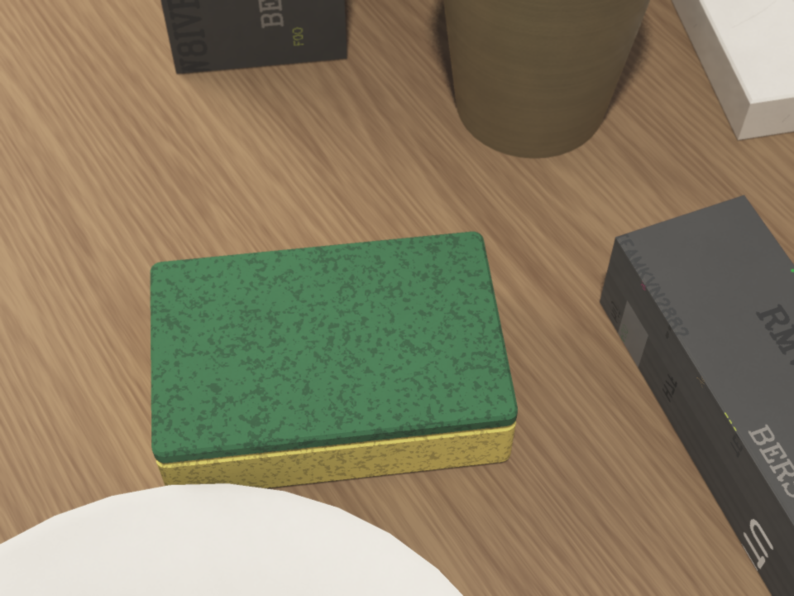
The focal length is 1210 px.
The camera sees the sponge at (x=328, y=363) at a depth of 14.2 in.
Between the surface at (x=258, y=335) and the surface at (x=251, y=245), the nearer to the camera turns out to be the surface at (x=258, y=335).
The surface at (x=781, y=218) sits 16.9 in from the camera.
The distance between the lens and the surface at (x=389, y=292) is 14.8 in.
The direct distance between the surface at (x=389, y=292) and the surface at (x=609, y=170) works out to 4.5 in.
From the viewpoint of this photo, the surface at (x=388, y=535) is 13.4 in away.
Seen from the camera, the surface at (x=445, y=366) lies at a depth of 14.2 in.
